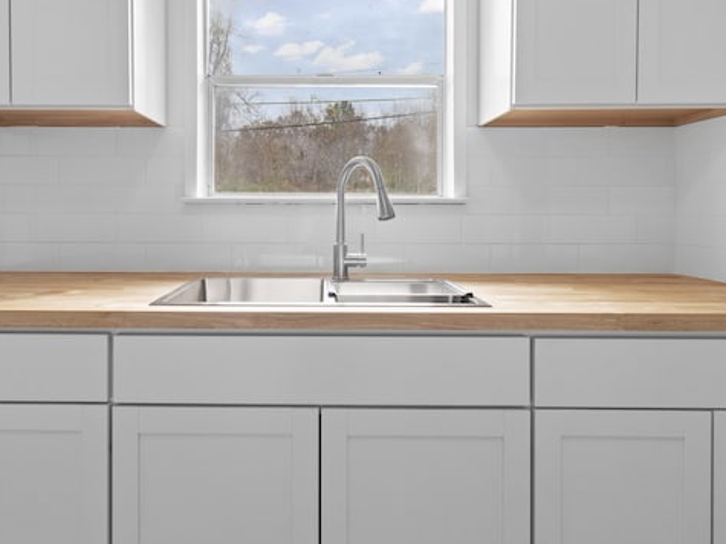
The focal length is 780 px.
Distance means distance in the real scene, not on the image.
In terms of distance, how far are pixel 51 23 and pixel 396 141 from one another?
3.84 ft

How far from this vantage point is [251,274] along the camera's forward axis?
2.59 metres

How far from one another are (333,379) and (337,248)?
2.48ft

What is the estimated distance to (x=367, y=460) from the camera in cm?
174

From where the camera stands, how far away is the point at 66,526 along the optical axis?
1724mm

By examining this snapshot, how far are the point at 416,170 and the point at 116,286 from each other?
1.12 meters

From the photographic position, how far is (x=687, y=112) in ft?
7.99

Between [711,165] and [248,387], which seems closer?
[248,387]

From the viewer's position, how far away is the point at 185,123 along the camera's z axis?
261cm

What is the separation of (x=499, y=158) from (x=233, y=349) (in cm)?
132

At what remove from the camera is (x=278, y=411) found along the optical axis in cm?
172

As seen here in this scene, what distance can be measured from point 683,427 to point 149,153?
71.7 inches

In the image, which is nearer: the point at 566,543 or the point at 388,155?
the point at 566,543

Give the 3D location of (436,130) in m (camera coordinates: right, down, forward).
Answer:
(0.25, -0.49, 2.74)

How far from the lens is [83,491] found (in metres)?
1.72

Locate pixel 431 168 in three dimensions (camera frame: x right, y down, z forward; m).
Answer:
(0.24, -0.36, 2.75)

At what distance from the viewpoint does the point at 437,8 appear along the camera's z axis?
2.72 metres

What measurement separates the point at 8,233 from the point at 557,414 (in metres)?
1.90

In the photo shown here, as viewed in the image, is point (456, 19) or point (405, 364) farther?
point (456, 19)

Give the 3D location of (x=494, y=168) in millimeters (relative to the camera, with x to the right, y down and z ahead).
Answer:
(440, -346, 2663)

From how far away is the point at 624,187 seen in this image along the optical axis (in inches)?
106
